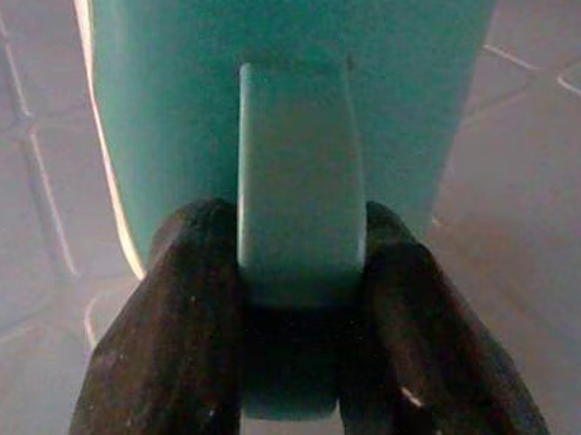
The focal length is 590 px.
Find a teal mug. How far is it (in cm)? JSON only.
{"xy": [285, 21], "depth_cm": 8.0}
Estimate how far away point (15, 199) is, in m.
0.198
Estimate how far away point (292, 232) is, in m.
0.069
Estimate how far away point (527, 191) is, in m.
0.190
